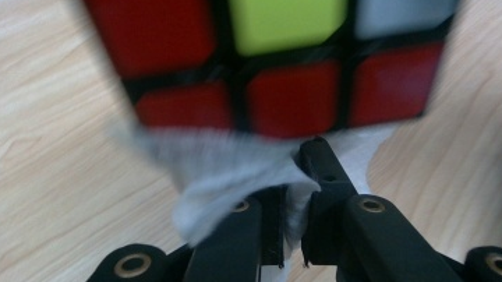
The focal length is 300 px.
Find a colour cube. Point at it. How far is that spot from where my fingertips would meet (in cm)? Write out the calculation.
Where the fingertips would meet: pixel (283, 168), depth ≈ 11.4 cm
Colour cube: pixel (276, 59), depth ≈ 4.1 cm
Ahead = object depth − fingertip depth = 4.1 − 11.4 = -7.3 cm
Right of the fingertips ≈ -0.7 cm
Down from the fingertips ≈ -1.9 cm
Total distance = √(ahead² + right² + down²) = √((-7.3)² + (-0.7)² + (-1.9)²) = 7.6 cm
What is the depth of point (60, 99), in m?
0.19
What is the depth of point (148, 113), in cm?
4.4
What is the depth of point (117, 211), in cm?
14.5
